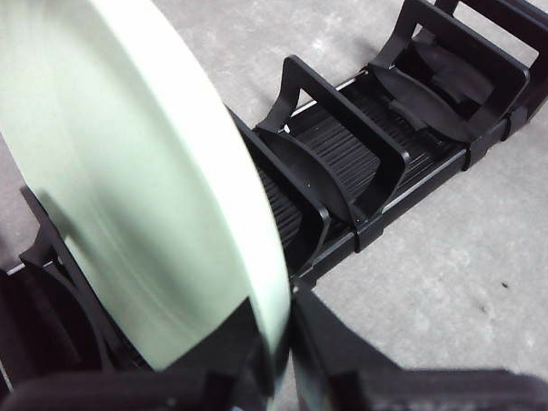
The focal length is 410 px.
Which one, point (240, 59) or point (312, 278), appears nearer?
point (312, 278)

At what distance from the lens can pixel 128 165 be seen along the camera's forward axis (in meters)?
0.151

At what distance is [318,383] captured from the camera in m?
0.079

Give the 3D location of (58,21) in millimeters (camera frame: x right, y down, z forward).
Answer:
(-68, -58, 132)

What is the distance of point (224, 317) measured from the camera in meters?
0.144

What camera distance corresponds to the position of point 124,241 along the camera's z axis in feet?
0.605

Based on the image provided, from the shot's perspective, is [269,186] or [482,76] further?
[482,76]

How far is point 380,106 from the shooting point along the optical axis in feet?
1.106

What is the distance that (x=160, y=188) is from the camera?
143mm

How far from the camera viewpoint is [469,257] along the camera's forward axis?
0.914 ft

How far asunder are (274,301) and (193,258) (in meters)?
0.061

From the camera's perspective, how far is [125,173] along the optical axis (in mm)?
154

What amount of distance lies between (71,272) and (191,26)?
0.934ft

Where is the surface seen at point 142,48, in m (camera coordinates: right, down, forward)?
(-0.022, -0.026, 0.070)

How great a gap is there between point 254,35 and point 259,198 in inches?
13.69

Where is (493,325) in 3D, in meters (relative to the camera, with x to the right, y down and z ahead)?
(0.136, 0.075, 0.255)

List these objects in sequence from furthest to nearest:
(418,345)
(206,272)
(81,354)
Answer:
(418,345) → (81,354) → (206,272)

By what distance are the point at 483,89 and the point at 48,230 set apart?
0.299m

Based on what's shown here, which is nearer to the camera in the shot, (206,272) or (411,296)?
(206,272)

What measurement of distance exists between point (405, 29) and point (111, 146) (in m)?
0.259

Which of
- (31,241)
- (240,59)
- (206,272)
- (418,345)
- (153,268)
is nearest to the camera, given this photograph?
(206,272)

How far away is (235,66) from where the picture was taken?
1.216ft

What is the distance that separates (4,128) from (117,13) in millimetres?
149
